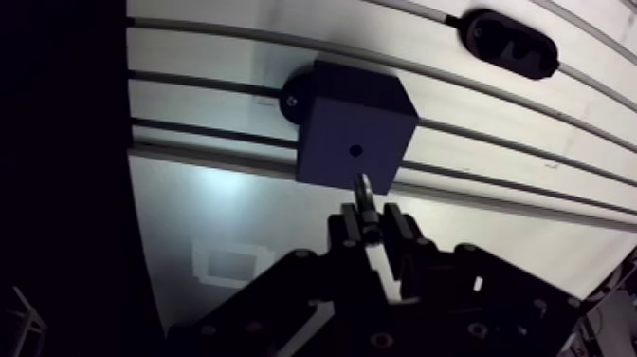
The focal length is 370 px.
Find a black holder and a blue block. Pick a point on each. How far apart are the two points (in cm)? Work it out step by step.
Black holder: pixel (507, 45), depth: about 23.5 cm
Blue block: pixel (355, 123), depth: about 24.7 cm
Difference across the image: about 13.8 cm
Depth difference = 24.7 - 23.5 = 1.2 cm
Distance = sqrt(difference across the image^2 + depth difference^2) = sqrt(13.8^2 + 1.2^2) = 13.9 cm
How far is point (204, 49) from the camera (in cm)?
28.1
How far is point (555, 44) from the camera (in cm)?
25.4
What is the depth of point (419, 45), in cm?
27.7
